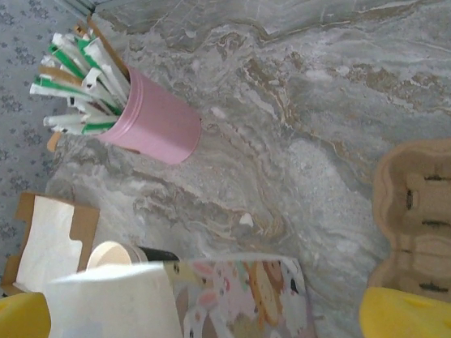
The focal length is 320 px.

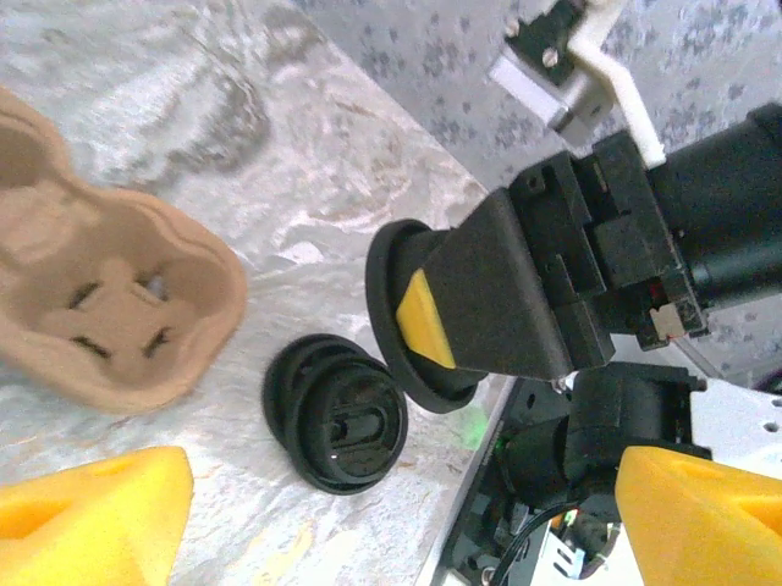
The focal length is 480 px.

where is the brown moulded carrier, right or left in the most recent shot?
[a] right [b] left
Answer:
b
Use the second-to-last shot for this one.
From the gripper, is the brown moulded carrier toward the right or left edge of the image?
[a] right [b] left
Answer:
a
